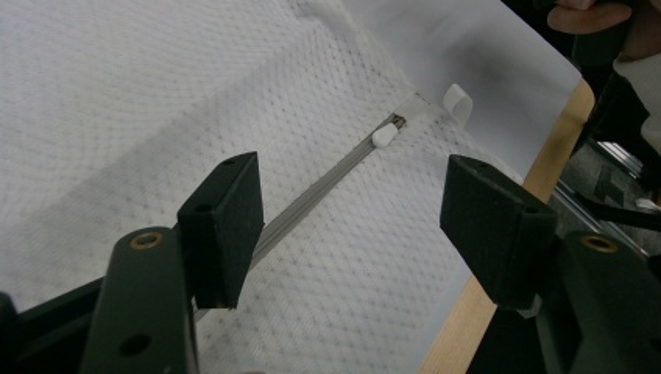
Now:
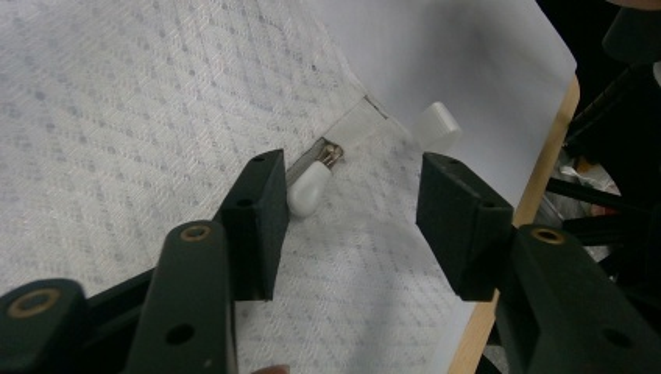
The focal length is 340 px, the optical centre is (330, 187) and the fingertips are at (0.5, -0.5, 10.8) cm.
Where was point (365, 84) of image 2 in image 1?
[415, 86]
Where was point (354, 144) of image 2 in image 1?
[412, 117]
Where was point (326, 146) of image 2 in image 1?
[396, 117]
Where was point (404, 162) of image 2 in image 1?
[443, 128]
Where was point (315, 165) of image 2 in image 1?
[391, 124]
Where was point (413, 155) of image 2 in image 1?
[448, 122]
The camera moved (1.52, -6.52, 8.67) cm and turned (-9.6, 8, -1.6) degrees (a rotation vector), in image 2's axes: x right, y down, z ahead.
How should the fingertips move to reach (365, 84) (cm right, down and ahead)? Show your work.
Same point in image 1: (415, 86)
Lens distortion: small
With the camera's turn undone = (415, 86) rotated by (9.6, -8, 1.6) degrees = (373, 26)
Shift in y = 26 - 84 = -58 px
Pixels from centre = 26 - 187 = -161 px
Depth = (focal length * move down - pixels from centre * move ahead) / shift = (340 * (-6.52) - (-161) * 8.67) / (-58) = (-2216.8 - (-1395.87)) / (-58) = -820.93 / (-58) = 14.2 cm
Right of the camera = (x - centre x) * depth / focal length = (365 - 330) * 14.2 / 340 = 1.5 cm
Down from the camera = (y - centre y) * depth / focal length = (84 - 187) * 14.2 / 340 = -4.3 cm
Offset = (right, down, depth) - fingertips = (1.5, -4.3, 14.2) - (0.5, -0.5, 10.8) = (1.0, -3.8, 3.4) cm
If I closed now, would that point be between the fingertips? no
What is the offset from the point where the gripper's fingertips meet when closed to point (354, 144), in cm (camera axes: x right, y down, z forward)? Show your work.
Same point in image 1: (412, 117)
Lens distortion: small
With the camera's turn undone = (412, 117) rotated by (9.6, -8, 1.6) degrees = (369, 59)
Shift in y = 59 - 144 = -85 px
Pixels from centre = 59 - 187 = -128 px
Depth = (focal length * move down - pixels from centre * move ahead) / shift = (340 * (-6.52) - (-128) * 8.67) / (-85) = (-2216.8 - (-1109.76)) / (-85) = -1107.04 / (-85) = 13.0 cm
Right of the camera = (x - centre x) * depth / focal length = (354 - 330) * 13.0 / 340 = 0.9 cm
Down from the camera = (y - centre y) * depth / focal length = (144 - 187) * 13.0 / 340 = -1.6 cm
Offset = (right, down, depth) - fingertips = (0.9, -1.6, 13.0) - (0.5, -0.5, 10.8) = (0.4, -1.1, 2.2) cm
If I closed now, would that point be between the fingertips? no
